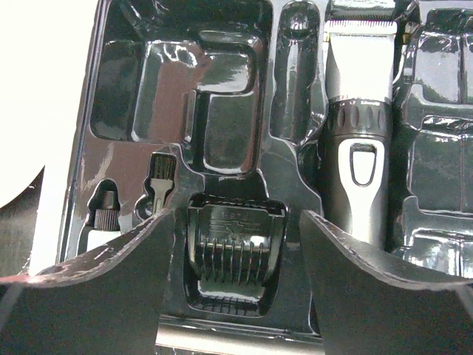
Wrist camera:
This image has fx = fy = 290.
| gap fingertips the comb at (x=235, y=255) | 0.022 metres |
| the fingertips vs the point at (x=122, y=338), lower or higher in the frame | higher |
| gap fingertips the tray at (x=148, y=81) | 0.129 metres |
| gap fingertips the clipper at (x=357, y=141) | 0.077 metres |
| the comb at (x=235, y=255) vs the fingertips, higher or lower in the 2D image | lower |
